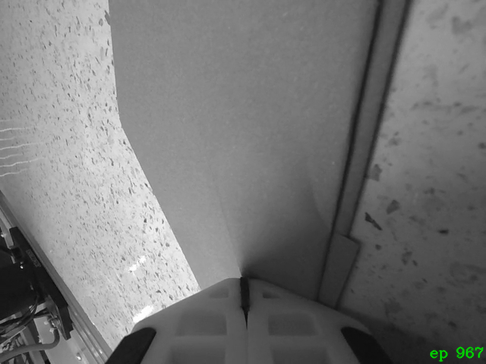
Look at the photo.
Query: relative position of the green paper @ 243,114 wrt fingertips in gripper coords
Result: Left: 0.1 inches / up: 2.2 inches / forward: 0.2 inches
